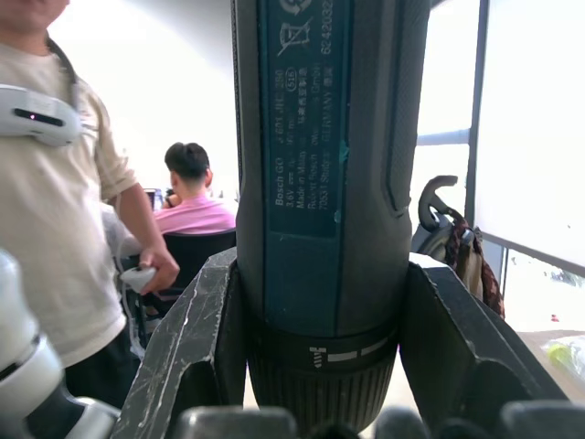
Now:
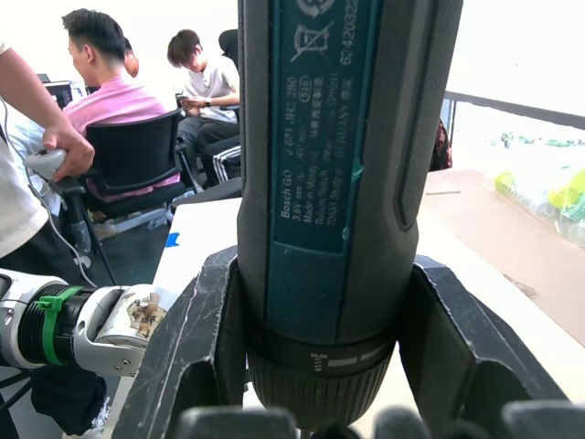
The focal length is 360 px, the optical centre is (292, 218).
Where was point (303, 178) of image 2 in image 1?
moved
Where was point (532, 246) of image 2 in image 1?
out of view
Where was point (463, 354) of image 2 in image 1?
on the gripper
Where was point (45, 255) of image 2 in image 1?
[113, 361]
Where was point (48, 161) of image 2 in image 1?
[141, 277]
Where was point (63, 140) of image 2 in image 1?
[156, 259]
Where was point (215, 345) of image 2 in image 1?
on the gripper
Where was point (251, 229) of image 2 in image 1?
on the gripper
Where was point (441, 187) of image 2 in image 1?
hidden
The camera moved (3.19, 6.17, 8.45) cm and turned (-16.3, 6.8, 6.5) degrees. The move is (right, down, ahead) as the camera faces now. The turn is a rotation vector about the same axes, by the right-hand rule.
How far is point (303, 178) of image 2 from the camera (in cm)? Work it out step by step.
Match in image 1: it moved, so can't triangulate
Depth ~ 5.9 cm
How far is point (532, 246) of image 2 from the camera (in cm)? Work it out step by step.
Match in image 1: out of view, so can't triangulate
Depth ~ 42.8 cm
